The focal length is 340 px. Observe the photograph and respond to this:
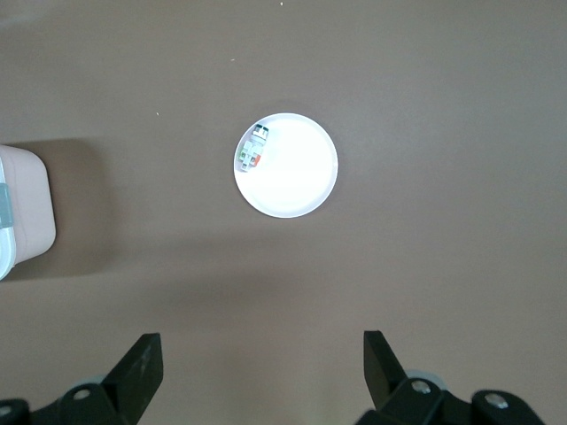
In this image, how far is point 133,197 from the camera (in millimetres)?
637

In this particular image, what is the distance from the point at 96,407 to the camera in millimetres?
97

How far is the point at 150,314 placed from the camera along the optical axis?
2.156ft

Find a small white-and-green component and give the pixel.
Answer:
[254, 147]

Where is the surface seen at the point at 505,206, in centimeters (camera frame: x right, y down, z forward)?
(40.0, -1.3, 61.9)

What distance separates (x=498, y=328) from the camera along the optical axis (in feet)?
2.103

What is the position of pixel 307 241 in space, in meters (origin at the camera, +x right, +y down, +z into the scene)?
(0.041, 0.051, 0.636)

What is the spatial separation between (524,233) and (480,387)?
306 mm

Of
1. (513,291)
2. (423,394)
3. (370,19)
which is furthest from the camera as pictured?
(513,291)

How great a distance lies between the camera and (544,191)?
0.614 meters

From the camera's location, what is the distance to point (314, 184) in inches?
24.47

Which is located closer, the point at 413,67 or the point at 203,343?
the point at 413,67

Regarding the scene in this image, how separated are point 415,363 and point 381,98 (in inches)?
19.68

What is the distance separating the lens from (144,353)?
0.132 m

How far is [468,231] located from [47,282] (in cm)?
80.3

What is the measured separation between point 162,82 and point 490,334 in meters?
0.767

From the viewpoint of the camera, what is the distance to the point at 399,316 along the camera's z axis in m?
0.644

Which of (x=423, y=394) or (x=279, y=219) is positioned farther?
(x=279, y=219)
